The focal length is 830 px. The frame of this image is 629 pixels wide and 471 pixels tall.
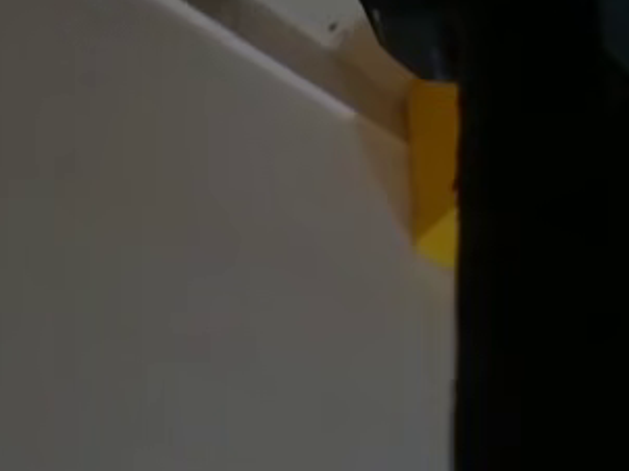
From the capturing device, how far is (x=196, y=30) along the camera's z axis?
100.0cm

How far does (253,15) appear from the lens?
1085mm

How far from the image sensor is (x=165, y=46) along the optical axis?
0.948 m

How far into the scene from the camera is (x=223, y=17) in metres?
1.039

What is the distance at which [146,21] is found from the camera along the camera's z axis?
3.100 ft

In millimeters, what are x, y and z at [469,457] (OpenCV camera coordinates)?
(13, 18, 69)

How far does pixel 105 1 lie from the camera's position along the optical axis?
0.916 meters

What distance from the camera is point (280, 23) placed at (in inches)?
44.12

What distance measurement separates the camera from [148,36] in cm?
93.7

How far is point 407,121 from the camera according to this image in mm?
1246
